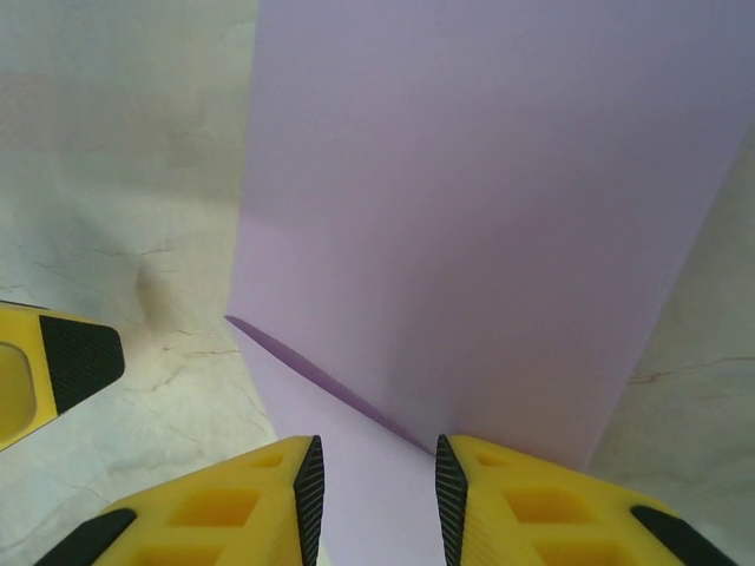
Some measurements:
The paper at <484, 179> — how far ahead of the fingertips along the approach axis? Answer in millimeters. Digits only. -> 21
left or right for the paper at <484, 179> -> right
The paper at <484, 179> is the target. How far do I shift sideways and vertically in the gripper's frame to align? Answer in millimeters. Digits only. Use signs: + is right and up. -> 20, 51
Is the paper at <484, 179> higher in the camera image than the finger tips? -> yes
